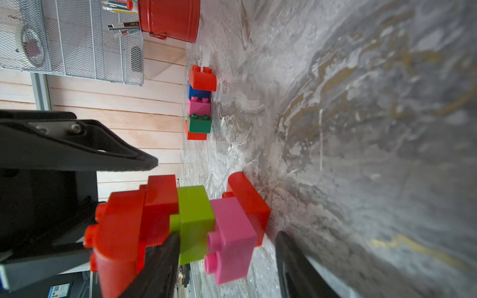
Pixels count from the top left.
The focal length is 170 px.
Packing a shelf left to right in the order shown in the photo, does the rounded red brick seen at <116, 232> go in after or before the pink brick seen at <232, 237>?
Before.
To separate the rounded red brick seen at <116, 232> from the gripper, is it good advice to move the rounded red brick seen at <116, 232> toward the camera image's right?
No.
